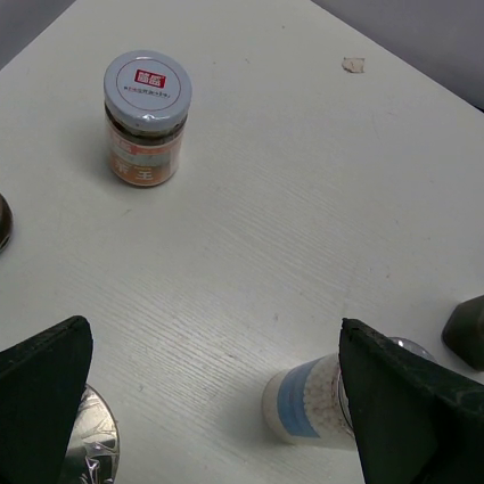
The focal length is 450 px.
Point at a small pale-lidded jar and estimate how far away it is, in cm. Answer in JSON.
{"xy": [148, 88], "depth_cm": 30.8}
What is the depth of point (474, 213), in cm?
46.5
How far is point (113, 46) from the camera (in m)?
0.43
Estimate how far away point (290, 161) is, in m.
0.43
